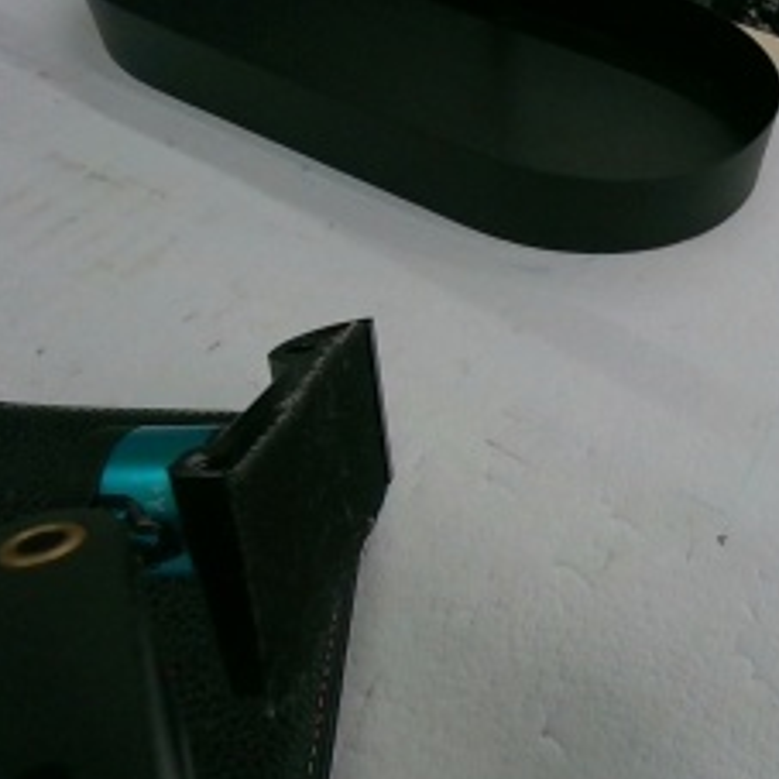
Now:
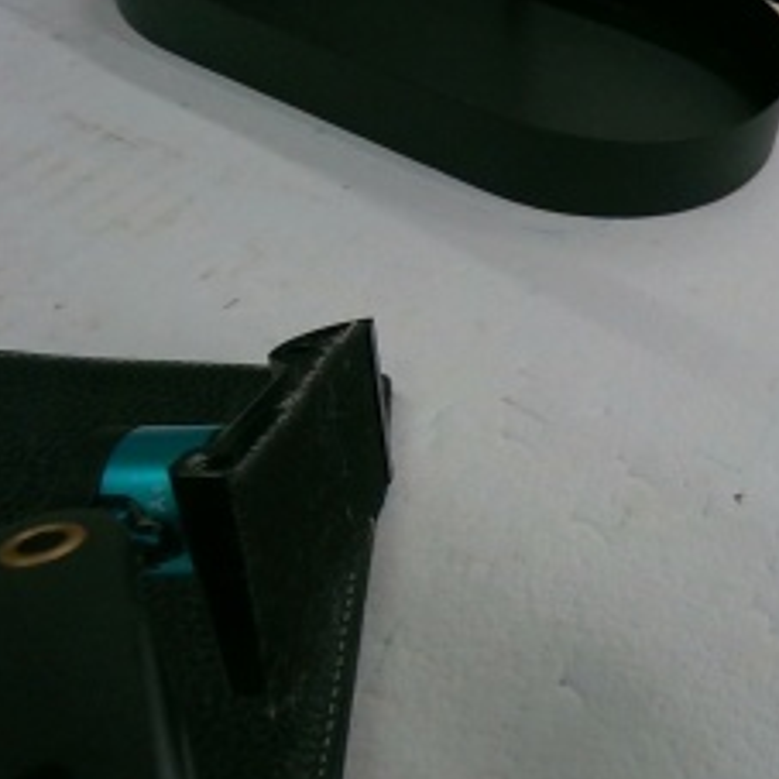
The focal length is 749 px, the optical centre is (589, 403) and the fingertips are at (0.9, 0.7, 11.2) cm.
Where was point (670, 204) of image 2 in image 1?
[655, 239]
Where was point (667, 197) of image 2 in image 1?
[652, 232]
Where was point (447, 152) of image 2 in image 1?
[433, 189]
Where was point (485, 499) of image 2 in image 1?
[467, 545]
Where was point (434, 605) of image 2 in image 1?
[415, 655]
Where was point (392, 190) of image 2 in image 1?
[378, 228]
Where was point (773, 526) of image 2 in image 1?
[756, 568]
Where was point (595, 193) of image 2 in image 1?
[580, 229]
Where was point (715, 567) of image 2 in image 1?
[698, 612]
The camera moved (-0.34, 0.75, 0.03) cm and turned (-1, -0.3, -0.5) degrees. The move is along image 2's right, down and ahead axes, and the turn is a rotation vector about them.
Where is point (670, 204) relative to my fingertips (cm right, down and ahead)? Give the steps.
Same point in image 1: (655, 239)
Lens distortion: small
Without the rotation = (655, 239) rotated by (1, 0.3, 0.5) degrees = (661, 226)
Disparity in y = 226 − 204 = 22 px
Pixels from centre = 226 − 403 = -177 px
Depth = (focal length × move down − pixels from centre × move ahead) / disparity = (749 × 0.75 − (-177) × 0.03) / 22 = (561.75 − (-5.31)) / 22 = 567.06 / 22 = 25.8 cm
Right of the camera = (x − centre x) × depth / focal length = (670 − 589) × 25.8 / 749 = 2.8 cm
Down from the camera = (y − centre y) × depth / focal length = (204 − 403) × 25.8 / 749 = -6.9 cm
Offset = (right, down, depth) − fingertips = (2.8, -6.9, 25.8) − (0.9, 0.7, 11.2) = (1.9, -7.6, 14.6) cm
Between the fingers? no
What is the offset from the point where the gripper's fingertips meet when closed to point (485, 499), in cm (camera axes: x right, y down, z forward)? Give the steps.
Same point in image 1: (467, 545)
Lens distortion: small
Without the rotation = (467, 545) rotated by (1, 0.3, 0.5) degrees = (470, 530)
Disparity in y = 530 − 499 = 31 px
Pixels from centre = 530 − 403 = 127 px
Depth = (focal length × move down − pixels from centre × move ahead) / disparity = (749 × 0.75 − 127 × 0.03) / 31 = (561.75 − 3.81) / 31 = 557.94 / 31 = 18.0 cm
Right of the camera = (x − centre x) × depth / focal length = (485 − 589) × 18.0 / 749 = -2.5 cm
Down from the camera = (y − centre y) × depth / focal length = (499 − 403) × 18.0 / 749 = 2.3 cm
Offset = (right, down, depth) − fingertips = (-2.5, 2.3, 18.0) − (0.9, 0.7, 11.2) = (-3.4, 1.6, 6.8) cm
Between the fingers? no
